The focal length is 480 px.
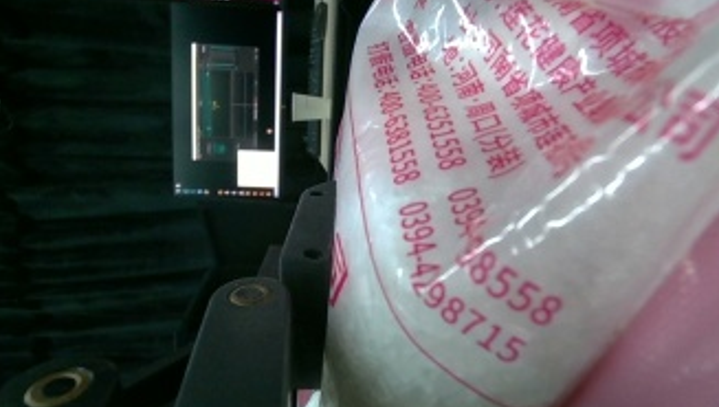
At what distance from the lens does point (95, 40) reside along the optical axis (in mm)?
2255

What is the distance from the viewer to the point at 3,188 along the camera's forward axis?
236.9 centimetres

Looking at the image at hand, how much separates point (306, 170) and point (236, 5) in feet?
2.305

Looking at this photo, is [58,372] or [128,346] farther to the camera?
[128,346]

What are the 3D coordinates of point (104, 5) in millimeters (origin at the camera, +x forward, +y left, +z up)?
(2222, 1148, 891)

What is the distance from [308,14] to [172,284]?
4.971 feet

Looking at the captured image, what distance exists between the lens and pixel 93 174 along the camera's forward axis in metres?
2.382

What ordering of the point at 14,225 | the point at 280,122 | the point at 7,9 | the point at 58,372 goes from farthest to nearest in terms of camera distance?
the point at 14,225 → the point at 7,9 → the point at 280,122 → the point at 58,372

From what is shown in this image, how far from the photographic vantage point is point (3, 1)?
86.76 inches

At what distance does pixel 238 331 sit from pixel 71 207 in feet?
8.957

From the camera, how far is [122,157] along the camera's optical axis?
7.775 feet

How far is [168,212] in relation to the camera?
243.1 cm

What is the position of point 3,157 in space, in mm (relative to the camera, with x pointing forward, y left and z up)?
(2340, 1699, 219)

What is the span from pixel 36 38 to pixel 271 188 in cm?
130.2

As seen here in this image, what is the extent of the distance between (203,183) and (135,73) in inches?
27.33

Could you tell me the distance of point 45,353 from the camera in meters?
2.552

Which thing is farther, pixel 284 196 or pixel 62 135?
pixel 62 135

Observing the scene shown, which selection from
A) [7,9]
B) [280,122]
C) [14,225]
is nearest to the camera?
[280,122]

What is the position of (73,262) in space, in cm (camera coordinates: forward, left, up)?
(246.4, 145.3, -30.4)

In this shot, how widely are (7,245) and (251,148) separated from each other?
1435 millimetres

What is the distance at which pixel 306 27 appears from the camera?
6.522 ft

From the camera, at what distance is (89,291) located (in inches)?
98.31

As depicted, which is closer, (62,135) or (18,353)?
(62,135)
